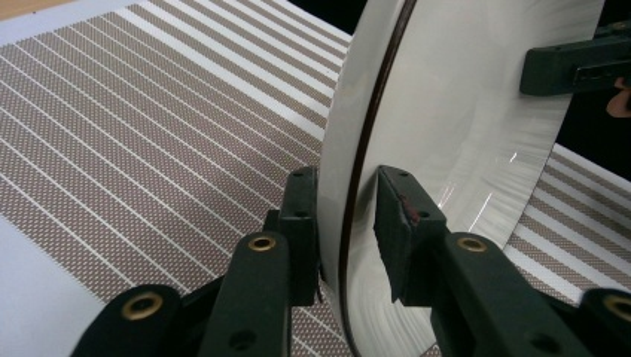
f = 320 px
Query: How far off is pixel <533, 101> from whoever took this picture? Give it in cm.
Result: 18.0 centimetres
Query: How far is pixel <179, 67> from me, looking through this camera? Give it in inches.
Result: 9.5 inches
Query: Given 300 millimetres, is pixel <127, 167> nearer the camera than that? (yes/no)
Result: yes
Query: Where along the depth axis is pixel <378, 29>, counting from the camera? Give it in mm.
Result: 63 millimetres
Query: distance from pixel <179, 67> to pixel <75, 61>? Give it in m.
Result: 0.069 metres
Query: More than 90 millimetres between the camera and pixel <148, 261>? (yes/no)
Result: yes
